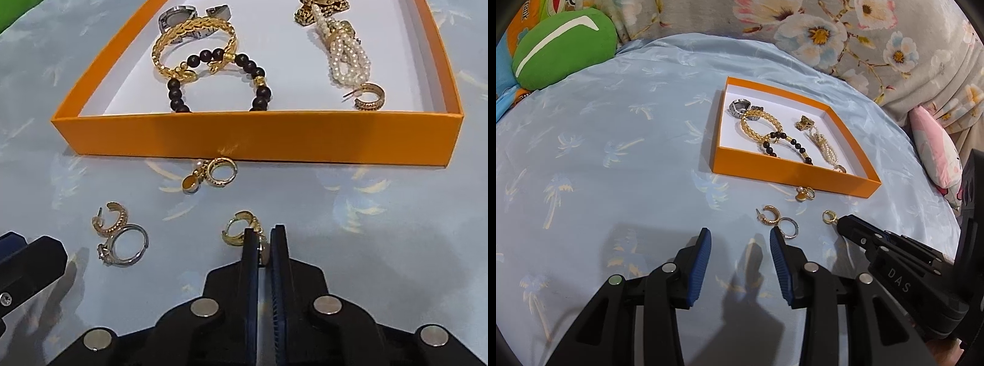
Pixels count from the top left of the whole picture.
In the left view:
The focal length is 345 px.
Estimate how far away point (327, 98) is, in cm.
17.9
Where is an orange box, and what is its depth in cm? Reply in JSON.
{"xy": [262, 138], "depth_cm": 14.7}
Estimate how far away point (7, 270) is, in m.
0.10
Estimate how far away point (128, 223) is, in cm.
15.2
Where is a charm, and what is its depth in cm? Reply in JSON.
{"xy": [214, 171], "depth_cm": 16.3}
